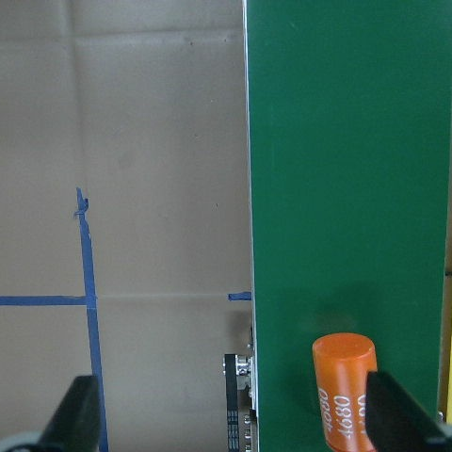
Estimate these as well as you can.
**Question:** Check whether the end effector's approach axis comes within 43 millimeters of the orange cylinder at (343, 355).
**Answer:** no

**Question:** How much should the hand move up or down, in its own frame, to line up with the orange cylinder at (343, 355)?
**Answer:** down: 0.044 meters

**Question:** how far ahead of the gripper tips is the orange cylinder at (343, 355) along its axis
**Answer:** about 0.137 meters

